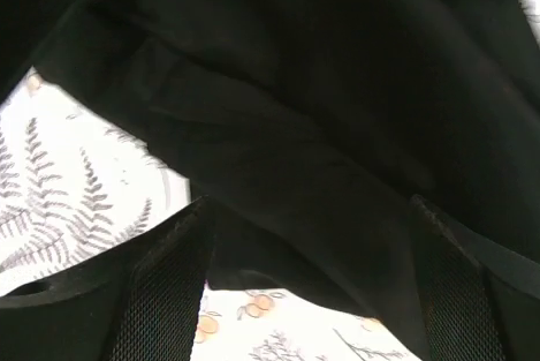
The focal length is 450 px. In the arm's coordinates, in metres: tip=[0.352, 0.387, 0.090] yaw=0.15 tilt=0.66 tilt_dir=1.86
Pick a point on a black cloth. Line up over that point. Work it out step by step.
Black cloth: at (312, 39)
Spot straight below the gripper: (322, 172)
Offset right in the picture ≈ -0.003 m
Offset up in the picture ≈ 0.053 m
Picture right, in the arm's axes = (cos(yaw), sin(yaw)) = (cos(0.15), sin(0.15)) = (0.989, 0.149)
Picture up, in the arm's axes = (-sin(yaw), cos(yaw)) = (-0.149, 0.989)
Move = offset right × picture right + offset up × picture up = -0.003 × (0.989, 0.149) + 0.053 × (-0.149, 0.989) = (-0.011, 0.052) m
New position = tip + move = (0.352, 0.387) + (-0.011, 0.052) = (0.341, 0.439) m
Length of the move = √((-0.011)² + 0.052²) = 0.053 m
Lined up before moving (within 0.02 m)? 0.053 ≥ 0.02, so no
